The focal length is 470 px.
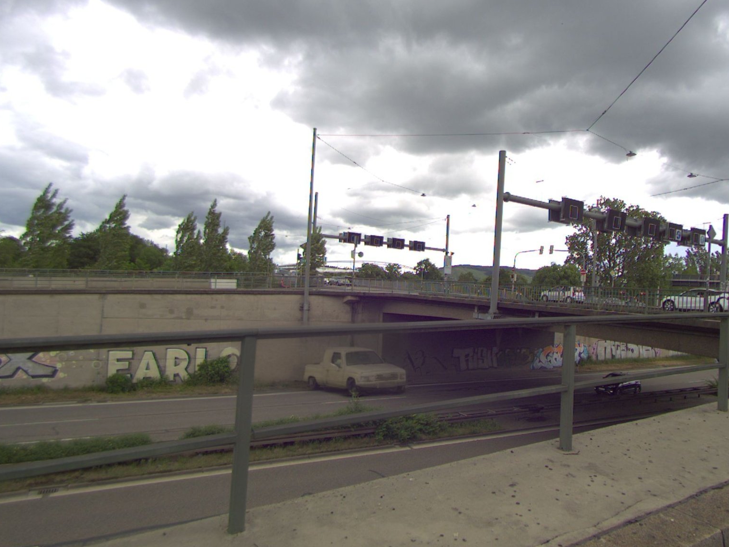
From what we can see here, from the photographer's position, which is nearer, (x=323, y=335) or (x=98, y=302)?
(x=98, y=302)

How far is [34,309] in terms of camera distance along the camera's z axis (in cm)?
2814

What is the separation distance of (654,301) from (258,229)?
117ft

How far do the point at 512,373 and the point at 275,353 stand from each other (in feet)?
70.1

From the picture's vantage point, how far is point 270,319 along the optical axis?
34507 millimetres

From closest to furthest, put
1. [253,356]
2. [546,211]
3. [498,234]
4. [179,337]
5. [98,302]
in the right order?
[498,234]
[546,211]
[98,302]
[179,337]
[253,356]

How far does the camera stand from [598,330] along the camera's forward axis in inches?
832

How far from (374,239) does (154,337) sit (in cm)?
3162

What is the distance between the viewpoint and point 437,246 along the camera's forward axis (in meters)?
63.1

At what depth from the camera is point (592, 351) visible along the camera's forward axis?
176 ft

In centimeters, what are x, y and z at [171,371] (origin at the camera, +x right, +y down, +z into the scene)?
(-1261, 619, 3138)

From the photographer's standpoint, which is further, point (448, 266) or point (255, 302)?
point (448, 266)

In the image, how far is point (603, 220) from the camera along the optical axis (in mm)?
28877

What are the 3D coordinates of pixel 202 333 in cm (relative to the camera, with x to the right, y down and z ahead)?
(-1091, 391, 3231)

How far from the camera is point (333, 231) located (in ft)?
183

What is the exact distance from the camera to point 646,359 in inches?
2155

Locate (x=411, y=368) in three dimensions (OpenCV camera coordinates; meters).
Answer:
(4.05, 7.78, 39.90)

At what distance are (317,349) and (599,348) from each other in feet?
119

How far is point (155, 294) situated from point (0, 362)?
862cm

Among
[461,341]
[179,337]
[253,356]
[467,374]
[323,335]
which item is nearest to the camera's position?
[179,337]

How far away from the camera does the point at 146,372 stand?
30.5 metres

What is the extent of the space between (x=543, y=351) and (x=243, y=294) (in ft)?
104

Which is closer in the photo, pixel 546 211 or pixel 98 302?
pixel 546 211
